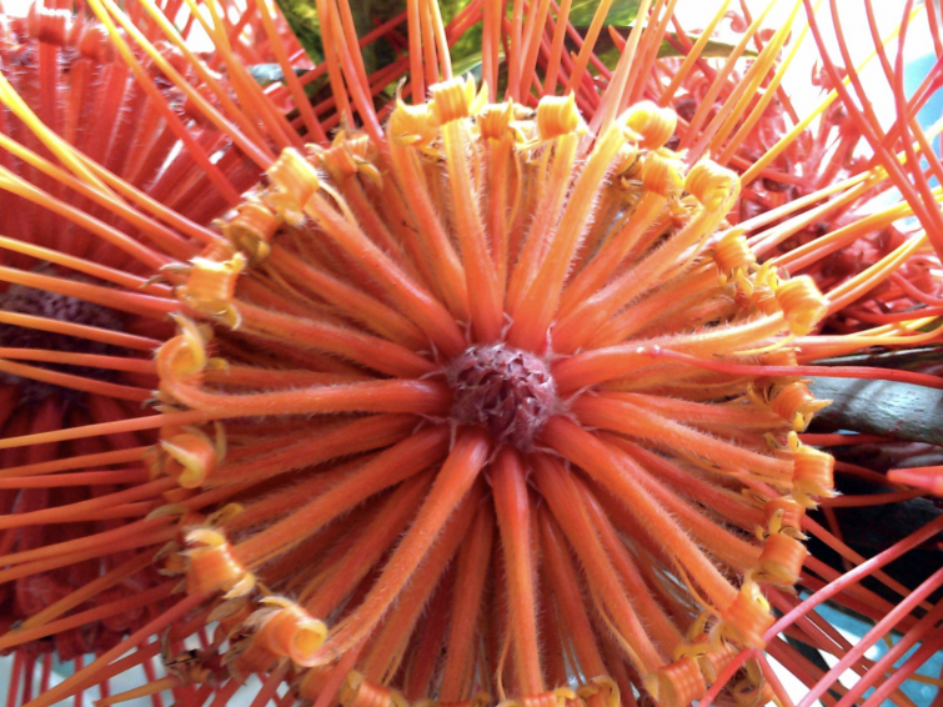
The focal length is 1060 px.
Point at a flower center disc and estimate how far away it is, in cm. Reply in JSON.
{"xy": [502, 394], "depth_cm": 9.4}
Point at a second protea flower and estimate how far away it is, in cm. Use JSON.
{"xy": [493, 427], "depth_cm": 9.5}
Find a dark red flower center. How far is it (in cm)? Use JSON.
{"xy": [46, 336], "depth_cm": 11.1}
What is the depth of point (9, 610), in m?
0.11
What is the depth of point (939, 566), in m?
0.11
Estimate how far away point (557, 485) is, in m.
0.10
